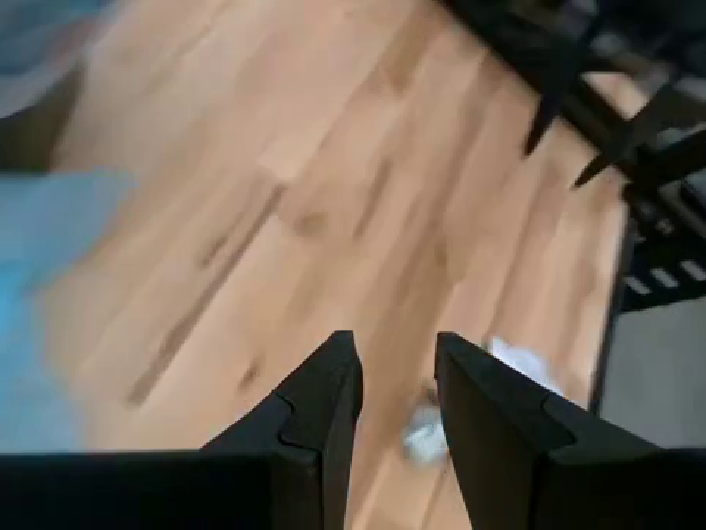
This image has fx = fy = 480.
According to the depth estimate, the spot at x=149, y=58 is 35.9 centimeters from the camera.
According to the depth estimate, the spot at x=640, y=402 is 170.6 centimeters from the camera.
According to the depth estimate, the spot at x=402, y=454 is 36.7 centimeters from the camera.
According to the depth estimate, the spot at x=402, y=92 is 47.4 centimeters from the camera.
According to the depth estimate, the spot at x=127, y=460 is 3.4 centimeters from the camera.
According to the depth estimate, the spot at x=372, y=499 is 34.6 centimeters from the camera.
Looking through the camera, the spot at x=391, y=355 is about 38.7 centimeters away.
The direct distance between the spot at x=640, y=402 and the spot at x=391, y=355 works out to 171.6 centimeters.
